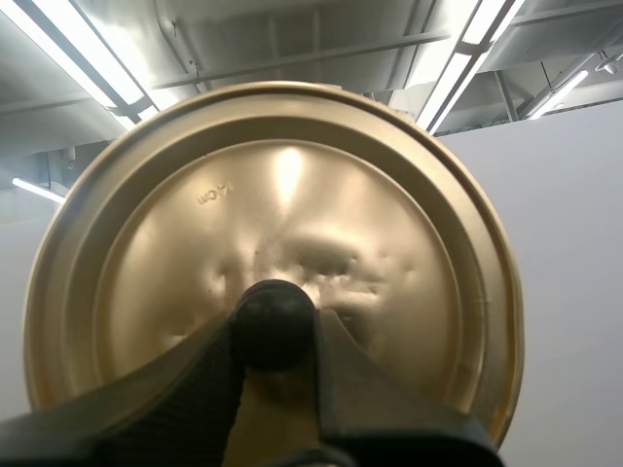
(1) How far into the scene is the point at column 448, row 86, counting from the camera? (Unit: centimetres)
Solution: 244.5
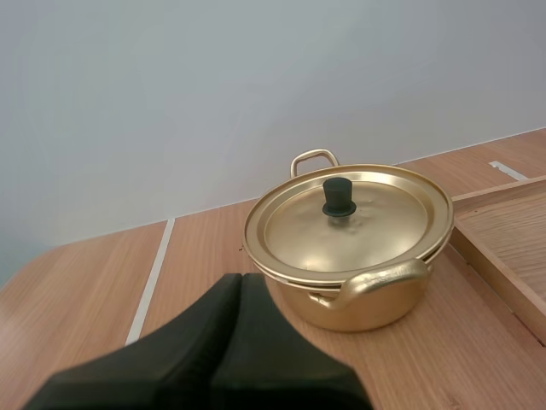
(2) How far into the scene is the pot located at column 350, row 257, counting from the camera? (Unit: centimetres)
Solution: 22.7
